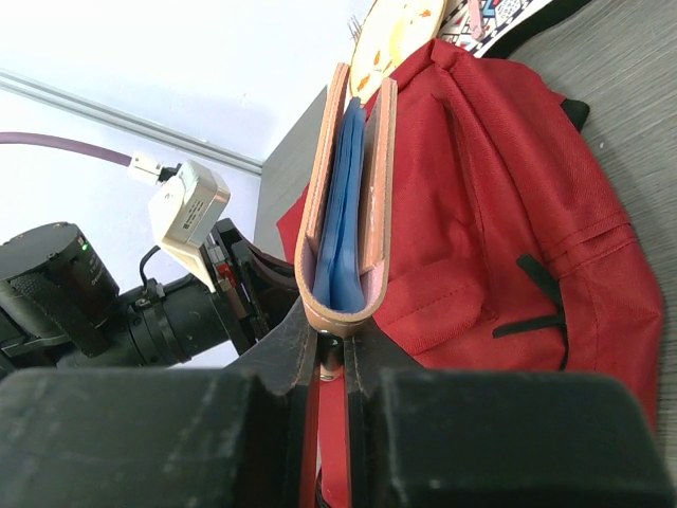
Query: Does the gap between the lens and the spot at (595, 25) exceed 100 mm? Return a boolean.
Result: true
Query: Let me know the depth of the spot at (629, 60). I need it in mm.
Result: 282 mm
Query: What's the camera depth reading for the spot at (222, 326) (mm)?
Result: 283 mm
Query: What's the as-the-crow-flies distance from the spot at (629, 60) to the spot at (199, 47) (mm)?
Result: 689 mm
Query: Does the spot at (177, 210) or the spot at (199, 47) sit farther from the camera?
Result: the spot at (199, 47)
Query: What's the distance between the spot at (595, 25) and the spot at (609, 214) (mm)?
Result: 176 mm
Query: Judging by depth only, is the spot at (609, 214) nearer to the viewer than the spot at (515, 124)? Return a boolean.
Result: true
